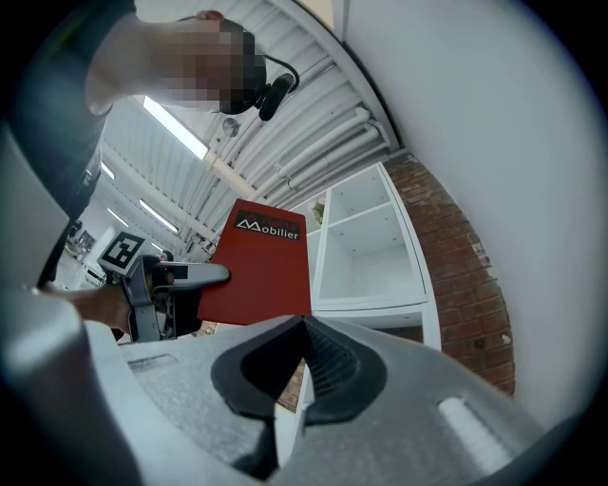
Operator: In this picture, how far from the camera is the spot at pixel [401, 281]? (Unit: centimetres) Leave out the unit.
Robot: 48.1
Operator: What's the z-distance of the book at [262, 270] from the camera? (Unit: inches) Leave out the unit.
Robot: 9.2
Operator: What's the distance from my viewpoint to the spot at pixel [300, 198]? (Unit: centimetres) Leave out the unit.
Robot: 172.7
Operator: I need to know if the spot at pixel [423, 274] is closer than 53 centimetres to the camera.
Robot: yes
